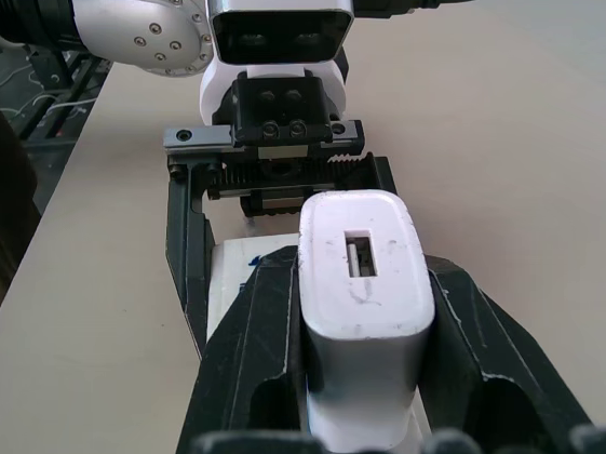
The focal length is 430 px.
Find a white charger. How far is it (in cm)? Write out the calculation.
Position in the image: (365, 291)
Opposite edges: (306, 324), (433, 315)
Apparent size = √((433 - 306)² + (324 - 315)²) = 127 px
Physical size ≈ 2.1 cm
Depth = focal length · physical size / apparent size = 430 · 2.1 / 127 = 7.1 cm
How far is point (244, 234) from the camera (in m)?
0.21
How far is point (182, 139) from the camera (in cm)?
16.0
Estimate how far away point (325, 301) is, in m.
0.07
